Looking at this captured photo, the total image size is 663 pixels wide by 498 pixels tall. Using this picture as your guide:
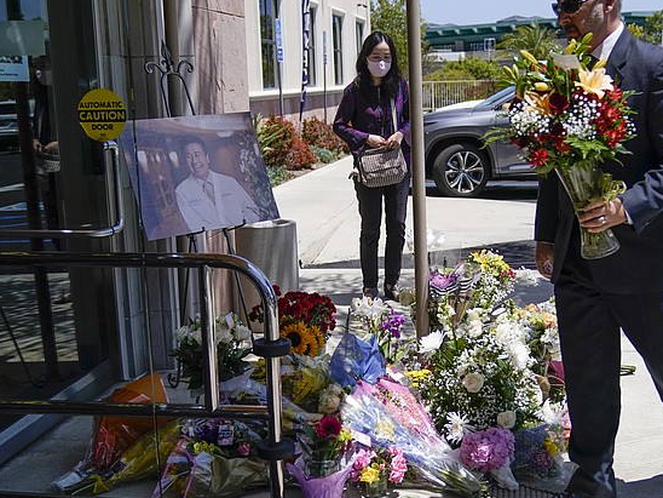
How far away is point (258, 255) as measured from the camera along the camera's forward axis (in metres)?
6.29

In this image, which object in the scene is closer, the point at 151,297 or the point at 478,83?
the point at 151,297

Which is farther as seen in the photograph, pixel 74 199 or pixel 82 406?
pixel 74 199

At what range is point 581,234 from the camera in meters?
3.37

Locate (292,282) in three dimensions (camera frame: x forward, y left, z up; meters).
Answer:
(6.46, 0.27, -0.23)

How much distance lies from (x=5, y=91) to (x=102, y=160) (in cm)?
66

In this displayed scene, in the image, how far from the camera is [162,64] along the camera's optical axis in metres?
5.21

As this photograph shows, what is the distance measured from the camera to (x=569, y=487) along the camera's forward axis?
142 inches

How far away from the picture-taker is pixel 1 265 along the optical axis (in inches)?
150

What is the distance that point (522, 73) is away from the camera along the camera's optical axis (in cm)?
338

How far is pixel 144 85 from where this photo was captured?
525cm

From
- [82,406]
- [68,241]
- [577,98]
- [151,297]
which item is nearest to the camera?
[577,98]

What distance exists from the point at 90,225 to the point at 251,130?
3.14 feet

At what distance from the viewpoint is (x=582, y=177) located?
316 cm

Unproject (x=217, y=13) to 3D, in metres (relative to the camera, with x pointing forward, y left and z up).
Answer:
(5.81, 0.71, 1.46)

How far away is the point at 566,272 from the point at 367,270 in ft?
11.2

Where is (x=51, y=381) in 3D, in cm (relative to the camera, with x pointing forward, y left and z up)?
(449, 133, -63)

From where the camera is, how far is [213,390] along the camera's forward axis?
12.0 ft

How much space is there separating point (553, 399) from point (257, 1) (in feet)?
48.7

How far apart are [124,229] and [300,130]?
15.7 meters

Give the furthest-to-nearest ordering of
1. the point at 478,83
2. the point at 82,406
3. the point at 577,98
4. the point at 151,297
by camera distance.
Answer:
the point at 478,83
the point at 151,297
the point at 82,406
the point at 577,98

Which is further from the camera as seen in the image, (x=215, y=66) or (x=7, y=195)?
(x=215, y=66)

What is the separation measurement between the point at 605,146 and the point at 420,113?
1.46 m
